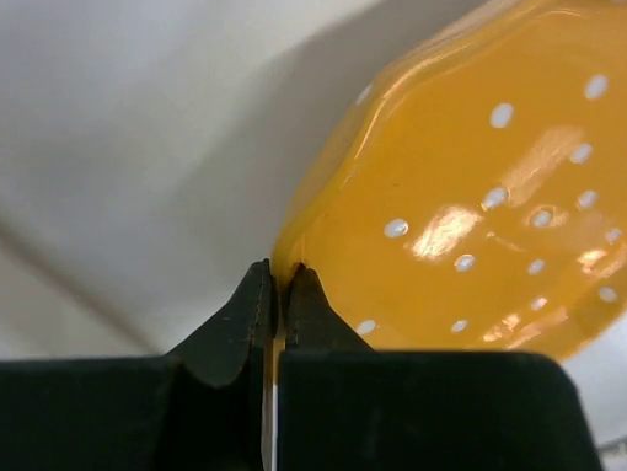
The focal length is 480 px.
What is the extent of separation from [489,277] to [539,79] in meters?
0.075

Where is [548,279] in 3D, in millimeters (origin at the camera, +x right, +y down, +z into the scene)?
(97, 18, 200)

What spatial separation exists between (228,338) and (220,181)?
10.3cm

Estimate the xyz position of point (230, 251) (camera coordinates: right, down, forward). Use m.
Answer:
(-0.035, 0.007, 0.204)

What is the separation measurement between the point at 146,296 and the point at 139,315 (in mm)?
12

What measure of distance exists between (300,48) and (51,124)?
0.292ft

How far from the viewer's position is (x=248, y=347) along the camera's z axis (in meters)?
0.085

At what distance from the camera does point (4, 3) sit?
0.138 m

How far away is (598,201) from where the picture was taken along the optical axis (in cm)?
18.6

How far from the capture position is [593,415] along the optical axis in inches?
12.73

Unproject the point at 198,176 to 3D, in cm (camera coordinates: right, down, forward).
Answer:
(-4.3, -2.2, 18.0)

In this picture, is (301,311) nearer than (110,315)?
Yes

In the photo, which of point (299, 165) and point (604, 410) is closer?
point (299, 165)

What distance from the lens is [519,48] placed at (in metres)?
0.143

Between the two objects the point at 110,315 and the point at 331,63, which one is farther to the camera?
the point at 110,315

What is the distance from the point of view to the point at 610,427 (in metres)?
0.337

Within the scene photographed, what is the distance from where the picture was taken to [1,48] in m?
0.145

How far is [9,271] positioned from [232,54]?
120 mm

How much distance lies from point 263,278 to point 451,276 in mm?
82

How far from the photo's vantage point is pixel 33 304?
19.3 centimetres

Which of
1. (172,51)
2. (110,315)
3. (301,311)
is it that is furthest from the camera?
(110,315)

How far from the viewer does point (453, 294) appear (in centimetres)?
18.5

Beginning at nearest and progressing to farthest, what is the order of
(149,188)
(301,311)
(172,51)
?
(301,311), (172,51), (149,188)
